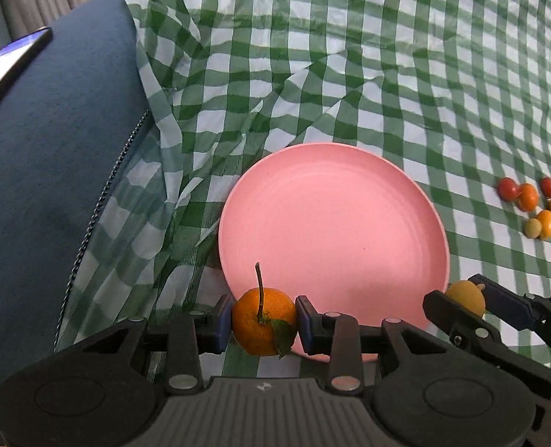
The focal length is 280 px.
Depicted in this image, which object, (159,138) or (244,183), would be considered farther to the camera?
(159,138)

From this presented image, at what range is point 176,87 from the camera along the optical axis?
0.309m

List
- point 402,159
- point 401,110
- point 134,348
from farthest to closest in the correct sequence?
point 401,110
point 402,159
point 134,348

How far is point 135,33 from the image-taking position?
0.691 ft

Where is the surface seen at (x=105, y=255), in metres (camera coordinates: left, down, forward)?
(0.143, 0.026, 0.200)

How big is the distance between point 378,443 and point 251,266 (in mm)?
183

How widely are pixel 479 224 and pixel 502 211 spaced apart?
6.1cm

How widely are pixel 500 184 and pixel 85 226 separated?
47.7cm

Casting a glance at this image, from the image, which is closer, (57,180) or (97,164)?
(57,180)

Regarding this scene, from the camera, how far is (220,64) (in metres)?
0.337

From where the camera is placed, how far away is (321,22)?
35.8 cm

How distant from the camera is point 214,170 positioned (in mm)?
262

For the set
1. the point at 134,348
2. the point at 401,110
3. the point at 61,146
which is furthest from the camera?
the point at 401,110

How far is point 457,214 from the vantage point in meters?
0.266

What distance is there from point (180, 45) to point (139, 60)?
3.74 inches

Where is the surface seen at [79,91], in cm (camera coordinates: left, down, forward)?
(15.8, -11.0, 16.4)

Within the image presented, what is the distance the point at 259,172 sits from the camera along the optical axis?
0.801 feet

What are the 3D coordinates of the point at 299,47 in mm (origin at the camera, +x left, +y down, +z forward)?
(-40, -274, 368)

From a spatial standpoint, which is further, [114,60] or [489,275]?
[489,275]

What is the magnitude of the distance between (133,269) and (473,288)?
0.805 ft

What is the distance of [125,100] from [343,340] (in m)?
0.269

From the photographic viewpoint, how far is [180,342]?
0.250 feet

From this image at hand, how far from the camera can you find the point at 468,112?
33.8cm
